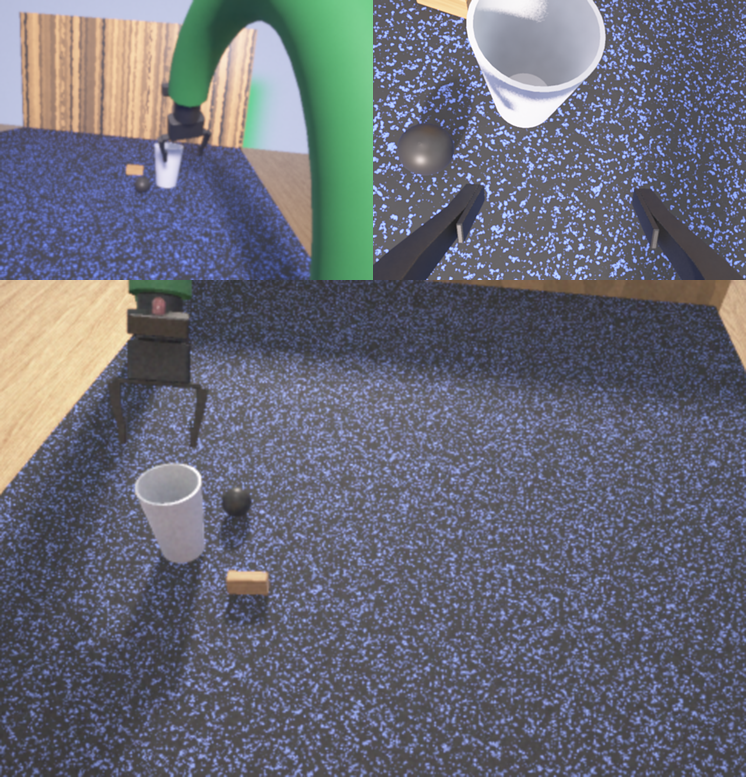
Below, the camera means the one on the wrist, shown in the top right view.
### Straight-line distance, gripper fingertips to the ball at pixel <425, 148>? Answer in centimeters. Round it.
11

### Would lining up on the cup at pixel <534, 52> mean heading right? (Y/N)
N

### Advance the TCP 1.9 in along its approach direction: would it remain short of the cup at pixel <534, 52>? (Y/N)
Y

